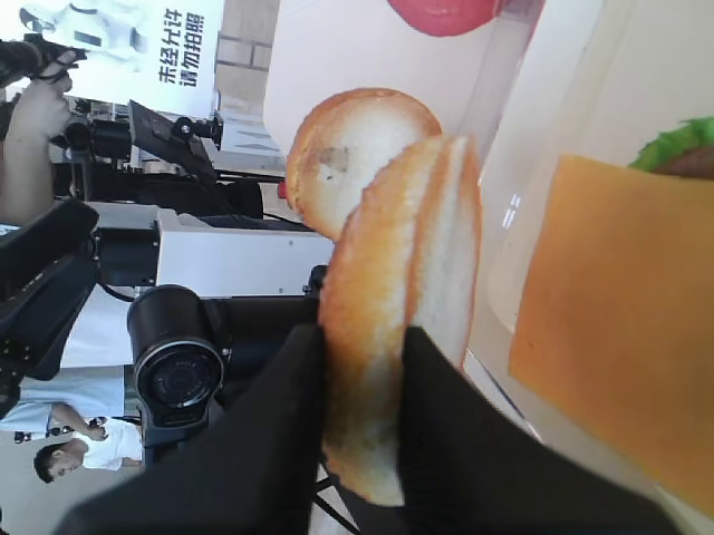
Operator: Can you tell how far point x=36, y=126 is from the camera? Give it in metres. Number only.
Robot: 1.37
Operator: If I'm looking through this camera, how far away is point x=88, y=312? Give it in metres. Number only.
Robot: 1.14
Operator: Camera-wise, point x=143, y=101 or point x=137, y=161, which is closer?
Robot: point x=137, y=161
